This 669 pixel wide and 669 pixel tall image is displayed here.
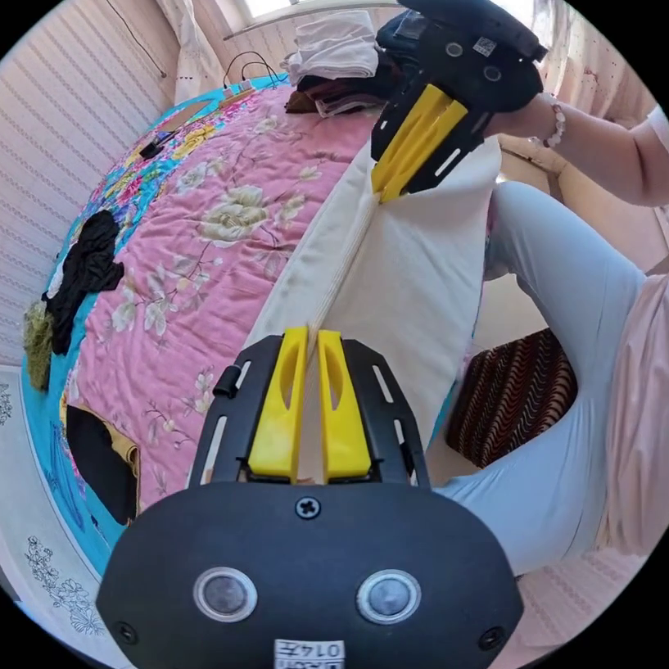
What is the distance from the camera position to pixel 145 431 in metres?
0.290

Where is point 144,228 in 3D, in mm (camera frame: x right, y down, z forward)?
(-469, -262, 414)

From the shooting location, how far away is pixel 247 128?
0.449 meters

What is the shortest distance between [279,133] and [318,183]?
26.4cm

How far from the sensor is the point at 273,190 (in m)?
0.366

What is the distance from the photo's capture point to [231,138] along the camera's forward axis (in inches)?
17.75

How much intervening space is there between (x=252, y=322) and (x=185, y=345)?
0.422 ft

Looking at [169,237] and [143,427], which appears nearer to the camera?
[143,427]

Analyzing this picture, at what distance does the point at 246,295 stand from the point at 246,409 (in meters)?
0.284

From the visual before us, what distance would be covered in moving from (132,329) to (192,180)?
38.0 cm

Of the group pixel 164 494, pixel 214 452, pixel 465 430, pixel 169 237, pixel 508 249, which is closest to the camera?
pixel 214 452

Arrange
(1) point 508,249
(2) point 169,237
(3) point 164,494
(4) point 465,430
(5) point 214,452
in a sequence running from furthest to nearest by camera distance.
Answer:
(4) point 465,430, (2) point 169,237, (1) point 508,249, (3) point 164,494, (5) point 214,452

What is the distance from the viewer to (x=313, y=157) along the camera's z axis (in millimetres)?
371

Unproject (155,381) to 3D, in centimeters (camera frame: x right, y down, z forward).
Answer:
(-29.8, 8.1, 30.9)

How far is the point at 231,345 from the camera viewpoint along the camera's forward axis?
308 millimetres

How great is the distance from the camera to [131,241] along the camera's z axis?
0.420 m

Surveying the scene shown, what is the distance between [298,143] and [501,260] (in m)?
0.484

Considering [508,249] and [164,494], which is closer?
[164,494]

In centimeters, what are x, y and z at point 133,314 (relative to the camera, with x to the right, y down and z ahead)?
(-41.0, -3.8, 36.0)

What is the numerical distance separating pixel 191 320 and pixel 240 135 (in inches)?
20.62

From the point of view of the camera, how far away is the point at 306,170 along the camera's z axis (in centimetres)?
36.2

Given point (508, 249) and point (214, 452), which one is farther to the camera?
point (508, 249)

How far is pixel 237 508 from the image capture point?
0.044 m
